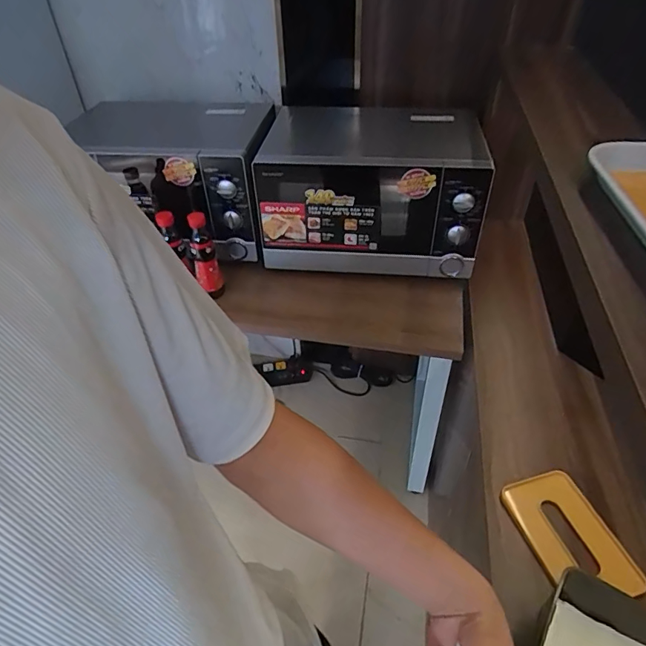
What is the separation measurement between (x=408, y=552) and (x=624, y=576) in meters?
0.409

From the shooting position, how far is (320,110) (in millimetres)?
1244

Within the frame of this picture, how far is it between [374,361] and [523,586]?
134.4 centimetres

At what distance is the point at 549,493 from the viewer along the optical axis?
731 millimetres

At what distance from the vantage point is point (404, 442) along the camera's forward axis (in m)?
1.799

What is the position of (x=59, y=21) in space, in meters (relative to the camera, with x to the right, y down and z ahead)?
(-0.693, -0.793, 1.219)

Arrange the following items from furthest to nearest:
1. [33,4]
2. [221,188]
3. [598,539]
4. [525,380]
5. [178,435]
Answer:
[33,4] → [221,188] → [525,380] → [598,539] → [178,435]

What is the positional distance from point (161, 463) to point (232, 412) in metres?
0.088

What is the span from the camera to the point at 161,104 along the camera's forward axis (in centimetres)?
131.9

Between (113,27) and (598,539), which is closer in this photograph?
(598,539)

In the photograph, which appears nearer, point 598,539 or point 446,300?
point 598,539

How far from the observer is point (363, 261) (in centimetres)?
110.0

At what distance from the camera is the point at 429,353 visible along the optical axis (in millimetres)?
957

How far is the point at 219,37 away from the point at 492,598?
133.6 centimetres

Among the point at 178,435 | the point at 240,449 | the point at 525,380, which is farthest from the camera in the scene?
the point at 525,380

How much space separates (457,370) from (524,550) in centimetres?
48.8

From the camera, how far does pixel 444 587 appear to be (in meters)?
0.394

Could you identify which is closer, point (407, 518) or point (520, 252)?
point (407, 518)

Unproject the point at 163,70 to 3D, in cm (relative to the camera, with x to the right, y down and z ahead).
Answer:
(-44.3, -70.1, 128.8)

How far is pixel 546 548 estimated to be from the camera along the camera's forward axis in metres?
0.680

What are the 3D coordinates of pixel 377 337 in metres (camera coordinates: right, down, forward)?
(0.116, 0.029, 0.982)

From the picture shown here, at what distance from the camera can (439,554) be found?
1.342 ft

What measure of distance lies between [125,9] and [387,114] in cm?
73.3
